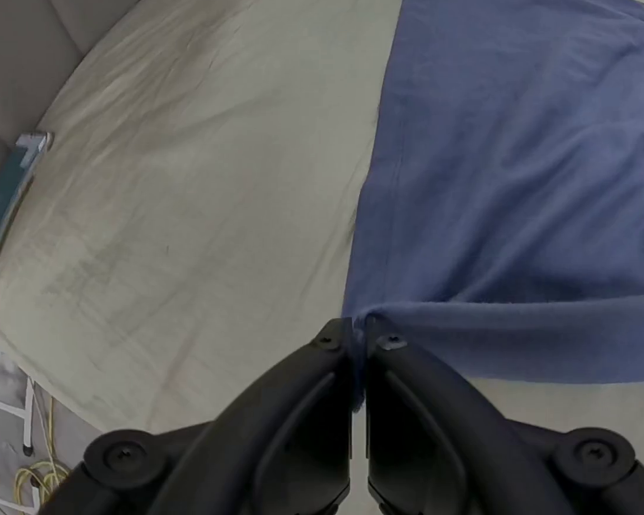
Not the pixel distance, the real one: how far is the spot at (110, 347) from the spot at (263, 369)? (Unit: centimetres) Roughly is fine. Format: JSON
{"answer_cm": 10}
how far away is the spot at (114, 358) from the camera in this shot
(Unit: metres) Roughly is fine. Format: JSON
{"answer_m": 0.18}
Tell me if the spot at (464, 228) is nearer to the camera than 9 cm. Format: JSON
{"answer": false}
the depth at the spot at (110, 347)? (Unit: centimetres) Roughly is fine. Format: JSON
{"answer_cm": 19}
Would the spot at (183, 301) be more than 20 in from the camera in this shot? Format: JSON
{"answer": false}
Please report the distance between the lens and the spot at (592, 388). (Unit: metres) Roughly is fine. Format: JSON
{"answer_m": 0.14}
